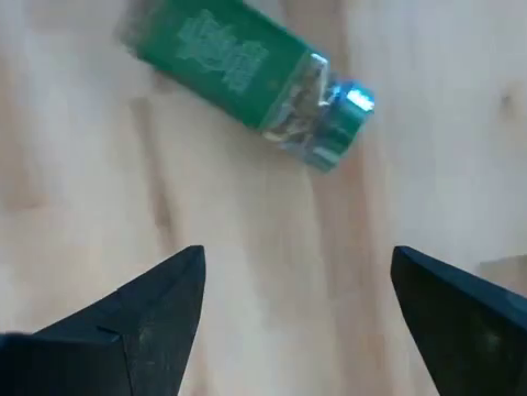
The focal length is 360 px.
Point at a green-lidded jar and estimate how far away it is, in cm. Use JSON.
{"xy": [210, 42], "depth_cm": 14.3}
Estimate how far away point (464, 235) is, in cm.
20.2
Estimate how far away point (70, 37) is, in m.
0.184
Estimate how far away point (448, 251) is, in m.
0.204
